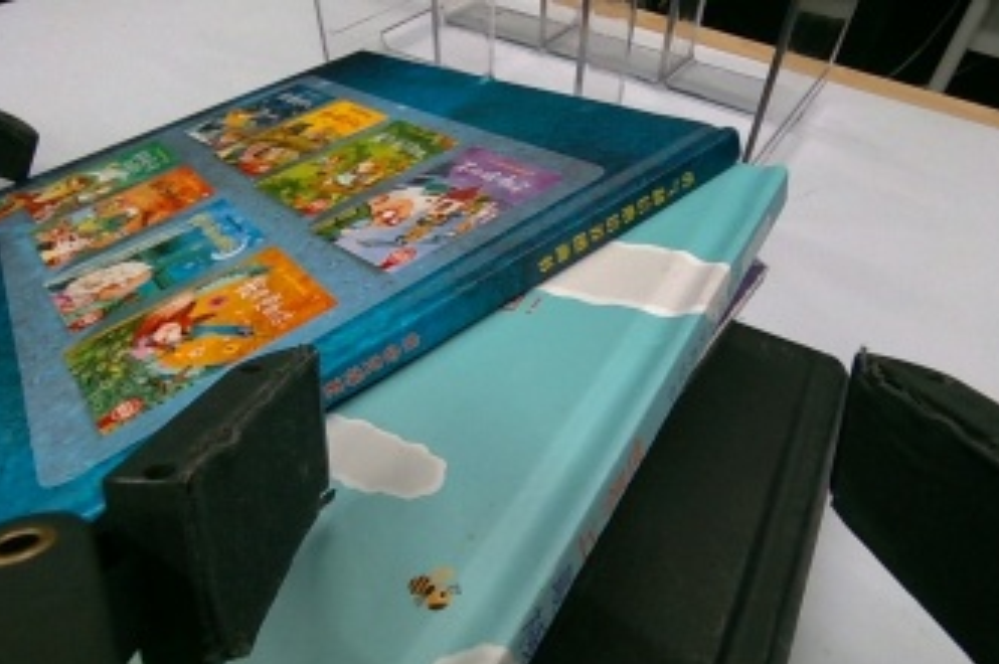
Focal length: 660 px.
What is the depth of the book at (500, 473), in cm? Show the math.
True size ≈ 4.4 cm
Edge pixels: (385, 384), (592, 545)
Size in the image = √((592 - 385)² + (545 - 384)²) = 262 px
Depth = focal length · true size / size in the image = 660 · 4.4 / 262 = 11.1 cm
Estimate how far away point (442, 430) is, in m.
0.12
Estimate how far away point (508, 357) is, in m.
0.13
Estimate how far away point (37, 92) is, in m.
0.35
